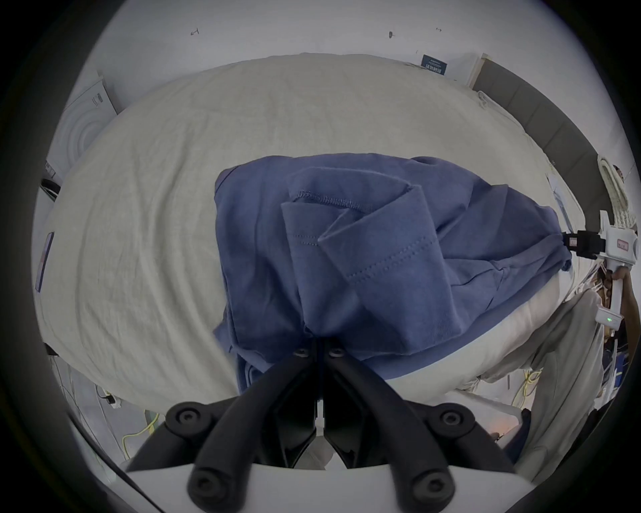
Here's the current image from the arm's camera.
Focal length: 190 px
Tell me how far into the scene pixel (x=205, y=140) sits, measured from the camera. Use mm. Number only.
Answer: 191
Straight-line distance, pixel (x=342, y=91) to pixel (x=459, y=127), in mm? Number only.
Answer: 258
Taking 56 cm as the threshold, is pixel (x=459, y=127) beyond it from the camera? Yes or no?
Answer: no
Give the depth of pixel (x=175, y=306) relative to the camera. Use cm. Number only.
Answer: 11.4
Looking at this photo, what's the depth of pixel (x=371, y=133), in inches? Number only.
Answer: 8.2
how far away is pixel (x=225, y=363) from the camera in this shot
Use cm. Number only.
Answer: 10.5
